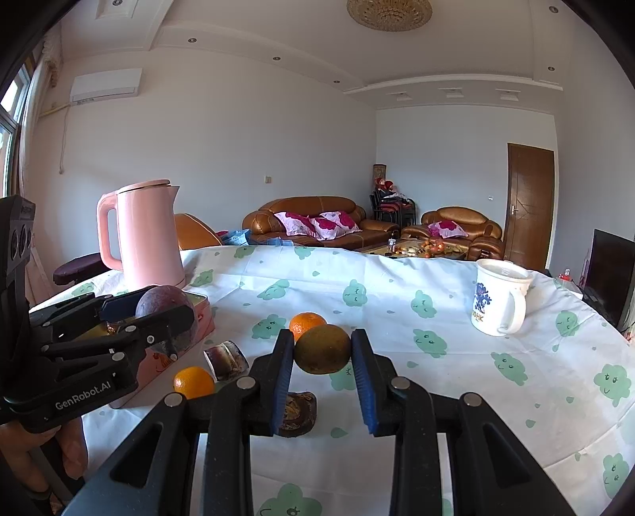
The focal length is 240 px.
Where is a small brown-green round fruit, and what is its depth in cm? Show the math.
Position in the image: (322, 350)
Opposite edges: (322, 324), (322, 374)
Span in pixels = 374 - 324 = 50 px
True span ≈ 2.5 cm
Depth = focal length × true span / span in pixels = 240 × 2.5 / 50 = 12.0 cm
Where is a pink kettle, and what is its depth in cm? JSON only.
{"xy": [146, 228], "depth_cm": 36.7}
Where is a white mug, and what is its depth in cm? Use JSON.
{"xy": [499, 307], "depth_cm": 27.2}
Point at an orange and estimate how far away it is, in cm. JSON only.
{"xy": [193, 382], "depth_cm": 18.3}
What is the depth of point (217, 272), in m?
0.493
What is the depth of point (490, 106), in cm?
264.5
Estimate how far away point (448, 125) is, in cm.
329.4
